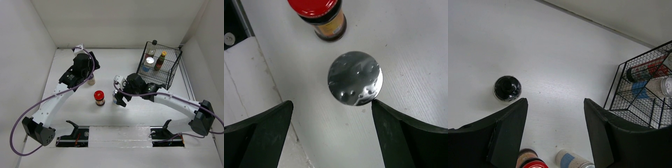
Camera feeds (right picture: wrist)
the pale dark-capped bottle at pixel column 507, row 88 camera distance ... 28.4 cm
the surface at column 594, row 112 distance from the pale dark-capped bottle at pixel column 507, row 88 ... 22.8 cm
the surface at column 512, row 151 distance from the surface at column 592, row 145 ... 6.3 cm
depth to the surface at column 513, row 100 ... 30.8 cm
